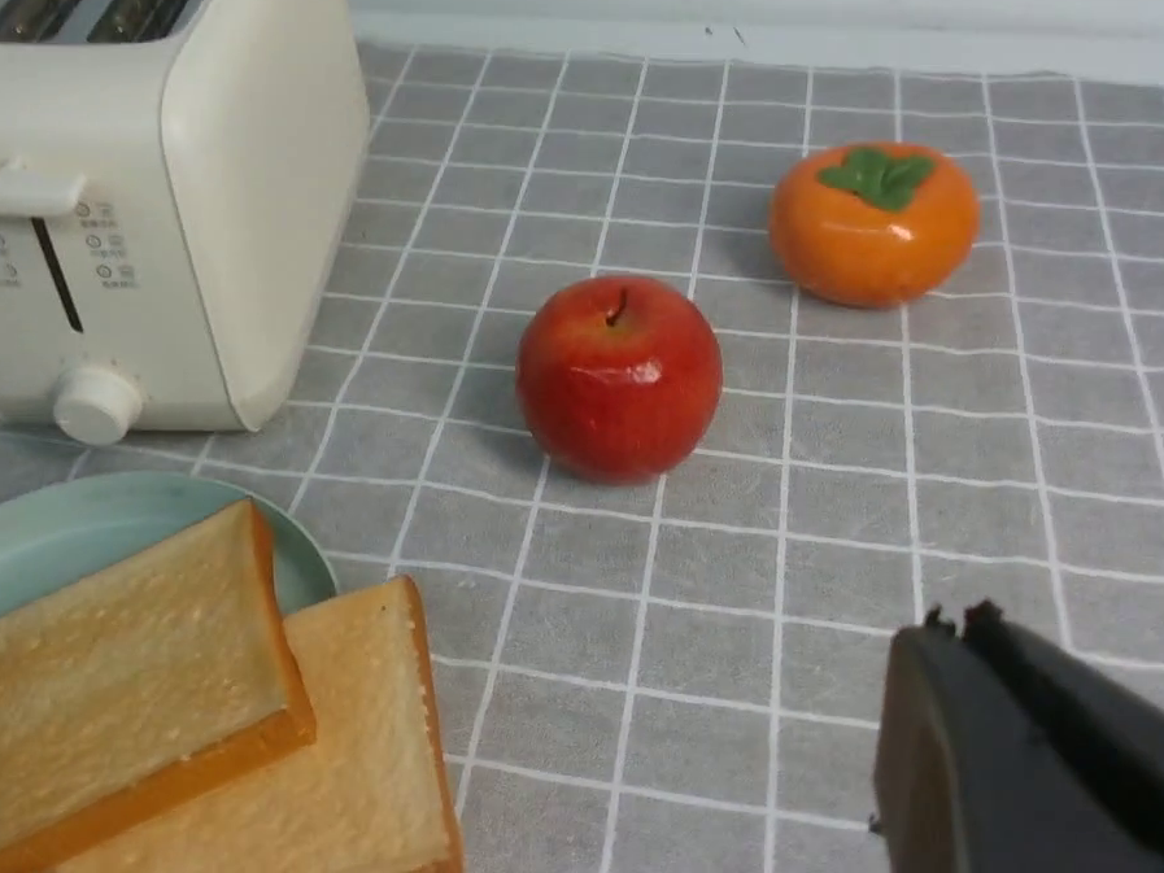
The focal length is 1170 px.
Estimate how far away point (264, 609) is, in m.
0.372
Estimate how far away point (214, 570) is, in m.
0.389
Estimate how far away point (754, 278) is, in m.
0.554
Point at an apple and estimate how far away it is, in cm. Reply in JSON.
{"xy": [620, 352], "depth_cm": 43.1}
